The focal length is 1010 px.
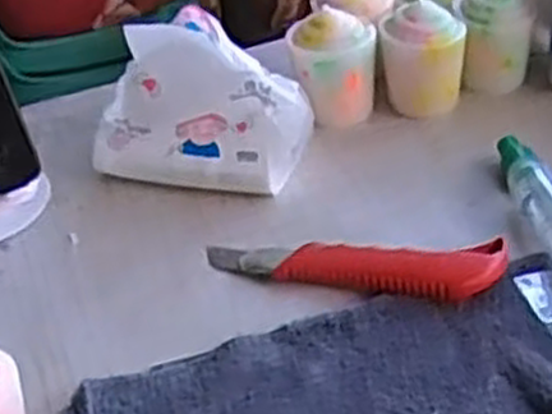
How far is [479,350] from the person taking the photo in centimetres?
49.7

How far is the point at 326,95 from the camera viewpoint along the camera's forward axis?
0.673 metres

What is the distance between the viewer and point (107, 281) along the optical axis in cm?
59.3

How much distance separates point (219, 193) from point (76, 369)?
0.160 meters

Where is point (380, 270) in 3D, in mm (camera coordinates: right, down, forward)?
(56, 34, 547)

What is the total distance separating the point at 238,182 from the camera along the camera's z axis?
638 millimetres

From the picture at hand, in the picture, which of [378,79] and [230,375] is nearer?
[230,375]

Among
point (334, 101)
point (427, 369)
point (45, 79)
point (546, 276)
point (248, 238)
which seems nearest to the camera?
point (427, 369)

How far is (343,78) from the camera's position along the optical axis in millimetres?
670

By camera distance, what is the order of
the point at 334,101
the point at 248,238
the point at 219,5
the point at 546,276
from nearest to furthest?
the point at 546,276 → the point at 248,238 → the point at 334,101 → the point at 219,5

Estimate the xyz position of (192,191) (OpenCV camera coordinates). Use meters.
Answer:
(-0.053, -0.010, 0.649)

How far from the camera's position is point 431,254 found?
1.793ft

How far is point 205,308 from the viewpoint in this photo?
558mm

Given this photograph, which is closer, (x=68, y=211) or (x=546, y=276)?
(x=546, y=276)

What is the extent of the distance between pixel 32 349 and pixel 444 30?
1.072ft

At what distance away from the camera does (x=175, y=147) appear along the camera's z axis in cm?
64.8

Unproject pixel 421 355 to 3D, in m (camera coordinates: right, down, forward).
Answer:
(0.072, 0.074, 0.500)

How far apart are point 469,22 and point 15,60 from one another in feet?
3.072

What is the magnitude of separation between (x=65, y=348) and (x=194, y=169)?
0.152m

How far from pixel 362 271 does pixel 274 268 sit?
5.2 cm

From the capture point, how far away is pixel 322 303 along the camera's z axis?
1.782 ft

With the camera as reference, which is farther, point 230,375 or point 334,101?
point 334,101

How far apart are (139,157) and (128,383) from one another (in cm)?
18.7
